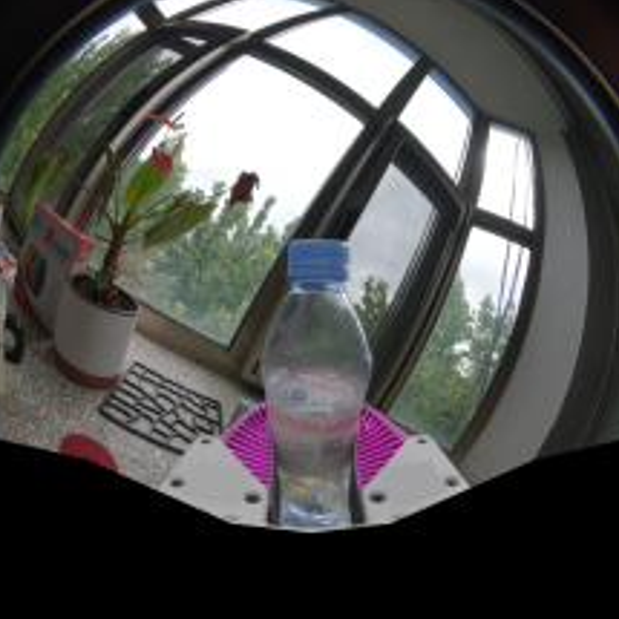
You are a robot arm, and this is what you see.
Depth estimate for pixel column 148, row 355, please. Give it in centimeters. It's roughly 54.7cm from the lens.
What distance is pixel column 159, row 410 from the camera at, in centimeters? 37.9cm, roughly.
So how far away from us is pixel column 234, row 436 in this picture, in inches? Roughly 4.0in from the viewpoint.
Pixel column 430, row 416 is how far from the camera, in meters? It's 0.937m away.
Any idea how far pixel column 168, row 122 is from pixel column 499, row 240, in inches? It comes to 54.4in.
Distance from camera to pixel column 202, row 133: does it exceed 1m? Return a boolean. false
